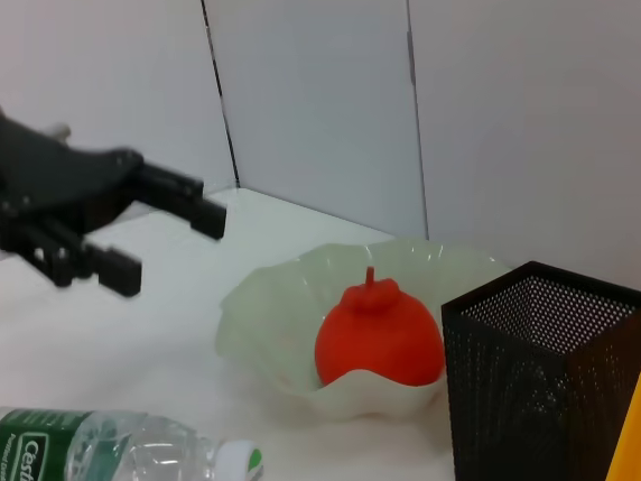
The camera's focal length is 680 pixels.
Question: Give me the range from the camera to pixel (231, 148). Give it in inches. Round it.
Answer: About 39 inches

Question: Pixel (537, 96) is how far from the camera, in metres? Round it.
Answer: About 0.52 metres

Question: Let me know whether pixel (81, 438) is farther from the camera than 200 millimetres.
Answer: Yes

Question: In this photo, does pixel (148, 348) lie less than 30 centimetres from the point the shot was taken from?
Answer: No

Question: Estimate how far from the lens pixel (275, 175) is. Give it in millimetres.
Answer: About 905 millimetres

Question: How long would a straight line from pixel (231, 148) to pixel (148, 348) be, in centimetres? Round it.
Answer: About 46 centimetres

